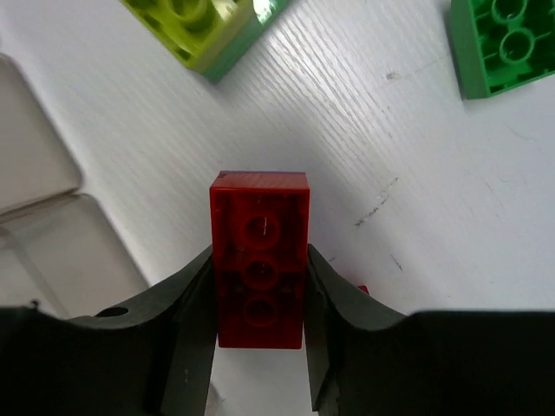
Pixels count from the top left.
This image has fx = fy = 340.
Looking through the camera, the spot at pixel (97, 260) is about 0.19 m away.
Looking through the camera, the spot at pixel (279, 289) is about 0.12 m away.
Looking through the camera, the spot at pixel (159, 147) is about 0.17 m away.
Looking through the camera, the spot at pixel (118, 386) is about 0.05 m away.
